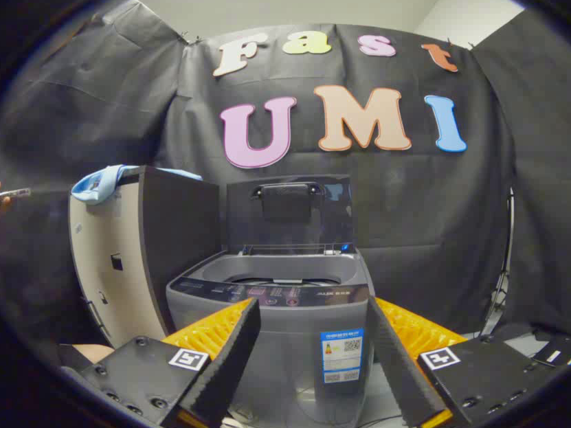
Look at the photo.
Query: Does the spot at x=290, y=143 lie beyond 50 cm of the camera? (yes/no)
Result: yes
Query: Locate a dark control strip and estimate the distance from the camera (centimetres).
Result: x=280, y=295, 32.8 cm
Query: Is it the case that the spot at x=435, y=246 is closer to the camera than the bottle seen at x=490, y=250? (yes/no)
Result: I can't spot any bottle.
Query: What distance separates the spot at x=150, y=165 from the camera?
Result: 81.4 cm
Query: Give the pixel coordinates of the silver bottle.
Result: This photo doesn't show any silver bottle.
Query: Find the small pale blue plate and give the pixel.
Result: I don't see a small pale blue plate.
